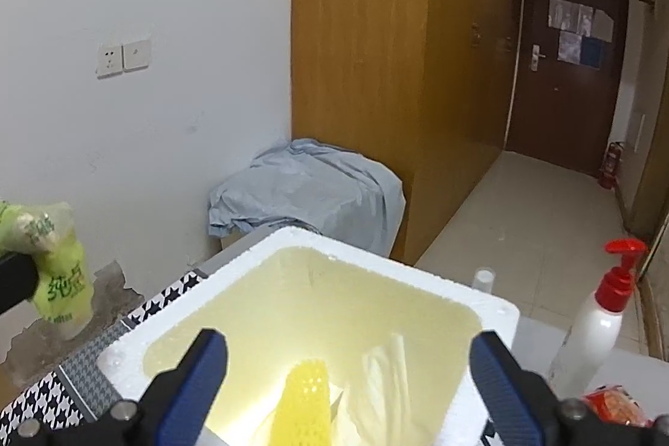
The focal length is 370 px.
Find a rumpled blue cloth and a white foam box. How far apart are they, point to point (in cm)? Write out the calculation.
Rumpled blue cloth: pixel (310, 185), depth ≈ 128.7 cm
White foam box: pixel (493, 316), depth ≈ 20.0 cm
Difference in the image plane ≈ 30.8 cm
Depth difference = 128.7 - 20.0 = 108.7 cm
Total distance = sqrt(difference in the image plane^2 + depth difference^2) = sqrt(30.8^2 + 108.7^2) = 113.0 cm
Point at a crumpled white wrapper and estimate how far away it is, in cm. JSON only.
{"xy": [382, 385], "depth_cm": 25.2}
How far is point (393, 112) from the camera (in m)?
1.312
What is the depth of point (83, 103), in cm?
77.4
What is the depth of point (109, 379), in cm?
14.6
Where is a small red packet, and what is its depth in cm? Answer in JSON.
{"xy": [616, 403], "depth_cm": 27.3}
